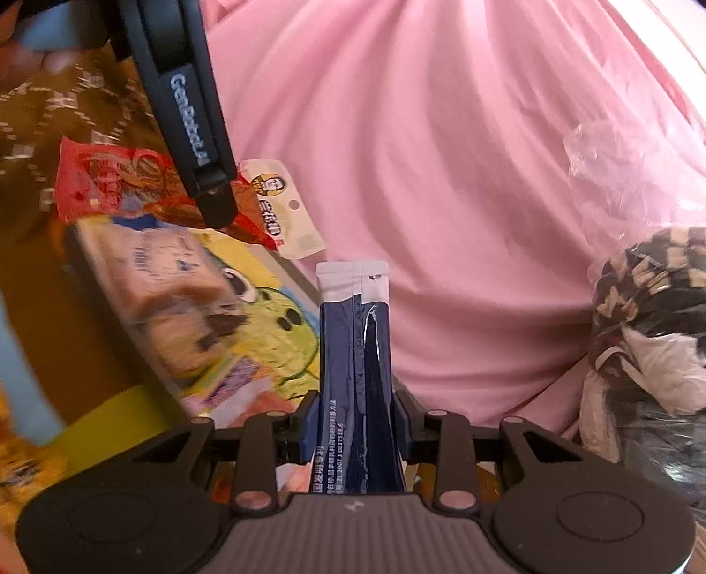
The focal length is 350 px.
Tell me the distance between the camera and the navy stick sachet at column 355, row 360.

The camera is 14.8 centimeters from the navy stick sachet at column 355, row 360.

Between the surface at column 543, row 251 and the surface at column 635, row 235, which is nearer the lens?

It's the surface at column 635, row 235.

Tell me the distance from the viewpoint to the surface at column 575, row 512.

About 4.2 centimeters.

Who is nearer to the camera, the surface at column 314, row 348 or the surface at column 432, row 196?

The surface at column 314, row 348 is closer.

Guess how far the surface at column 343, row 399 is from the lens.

That's 13.3 centimeters.

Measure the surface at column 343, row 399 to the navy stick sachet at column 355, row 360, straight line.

That's roughly 2.0 centimeters.

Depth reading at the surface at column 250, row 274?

Approximately 40.1 centimeters.

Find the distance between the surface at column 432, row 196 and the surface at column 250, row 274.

It comes to 25.3 centimeters.

